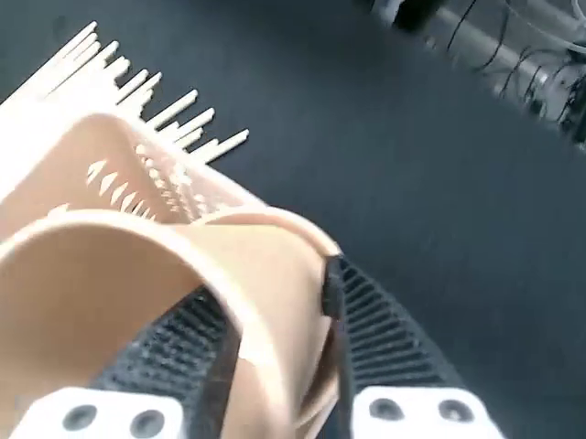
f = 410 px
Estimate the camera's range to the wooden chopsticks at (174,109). 346 mm
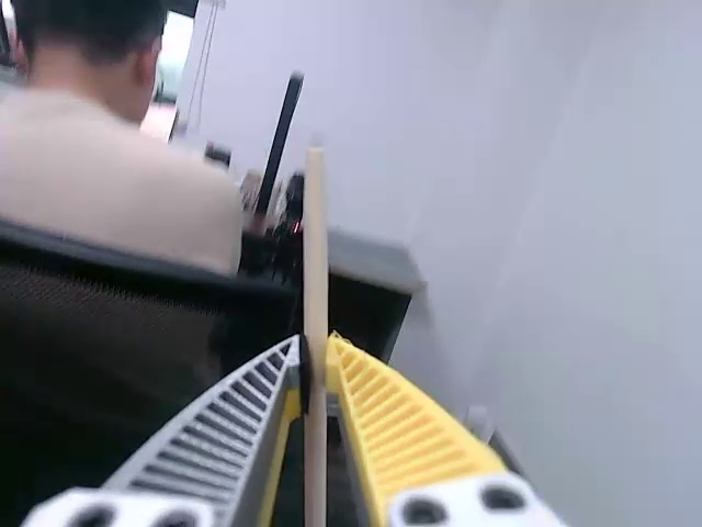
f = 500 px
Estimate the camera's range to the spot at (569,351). 1282 mm
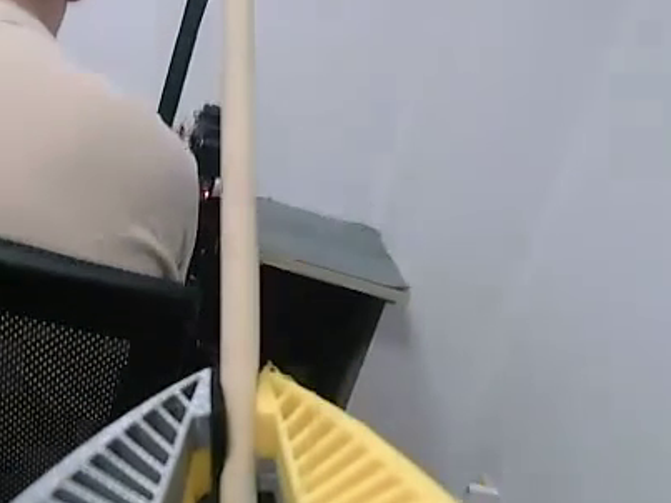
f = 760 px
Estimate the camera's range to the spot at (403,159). 1819 mm
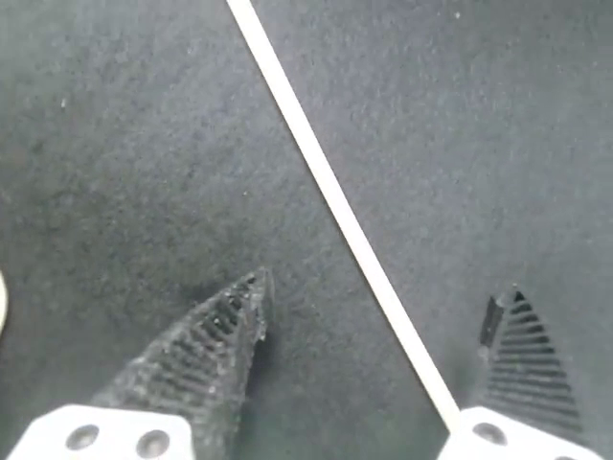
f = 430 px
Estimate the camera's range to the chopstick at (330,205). 148 mm
